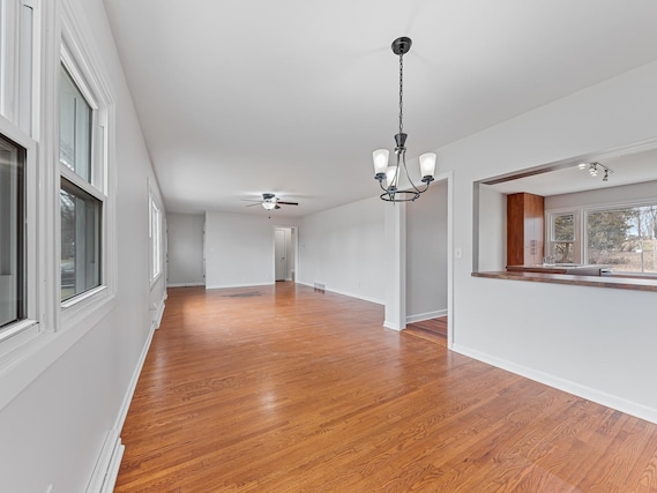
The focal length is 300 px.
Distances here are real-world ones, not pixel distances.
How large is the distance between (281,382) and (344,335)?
5.28ft

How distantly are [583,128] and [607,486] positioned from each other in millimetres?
2458

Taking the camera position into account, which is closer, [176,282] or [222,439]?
[222,439]

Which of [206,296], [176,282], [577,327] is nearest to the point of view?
[577,327]

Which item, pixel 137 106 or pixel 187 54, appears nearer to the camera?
pixel 187 54

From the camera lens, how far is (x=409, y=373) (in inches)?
113

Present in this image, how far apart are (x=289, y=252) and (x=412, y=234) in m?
7.38

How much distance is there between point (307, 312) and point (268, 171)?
2.64 m

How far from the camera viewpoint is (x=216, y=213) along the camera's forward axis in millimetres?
9097

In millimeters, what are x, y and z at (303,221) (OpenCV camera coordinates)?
(-845, -859, 10178)

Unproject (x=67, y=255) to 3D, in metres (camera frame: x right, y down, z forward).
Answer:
(-1.11, 0.04, 1.29)

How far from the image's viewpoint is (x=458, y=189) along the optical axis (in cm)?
341

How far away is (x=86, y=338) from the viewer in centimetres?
137

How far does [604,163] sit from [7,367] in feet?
19.0

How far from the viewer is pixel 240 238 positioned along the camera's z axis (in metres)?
9.44

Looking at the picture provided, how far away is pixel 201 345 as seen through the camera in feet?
12.1

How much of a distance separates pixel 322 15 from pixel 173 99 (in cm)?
156

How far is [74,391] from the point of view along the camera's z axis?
121cm

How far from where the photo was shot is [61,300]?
1139mm

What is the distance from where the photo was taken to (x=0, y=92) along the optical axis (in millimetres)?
844

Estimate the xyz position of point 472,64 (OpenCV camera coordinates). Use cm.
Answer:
(100, -127, 207)

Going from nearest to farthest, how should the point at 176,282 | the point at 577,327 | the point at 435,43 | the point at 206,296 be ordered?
1. the point at 435,43
2. the point at 577,327
3. the point at 206,296
4. the point at 176,282
